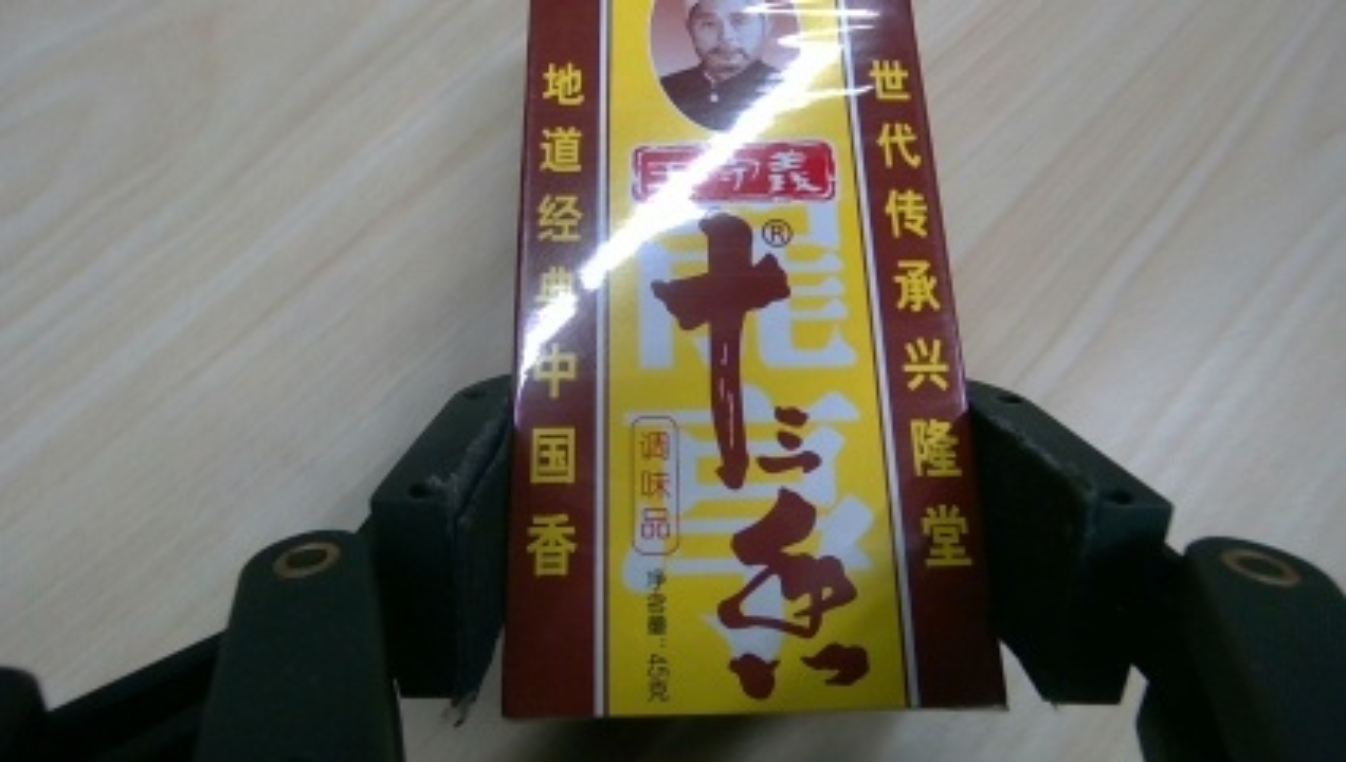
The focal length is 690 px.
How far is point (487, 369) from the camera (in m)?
0.126
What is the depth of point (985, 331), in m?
0.132
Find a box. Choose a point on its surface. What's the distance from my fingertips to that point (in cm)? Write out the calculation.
Where the fingertips would meet: at (731, 427), depth ≈ 11.4 cm
Box: at (750, 563), depth ≈ 7.9 cm
Ahead = object depth - fingertip depth = 7.9 - 11.4 = -3.5 cm
Right of the fingertips ≈ -0.1 cm
Down from the fingertips ≈ 1.3 cm
Total distance = sqrt(ahead^2 + right^2 + down^2) = sqrt((-3.5)^2 + (-0.1)^2 + 1.3^2) = 3.7 cm
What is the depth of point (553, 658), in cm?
7.6
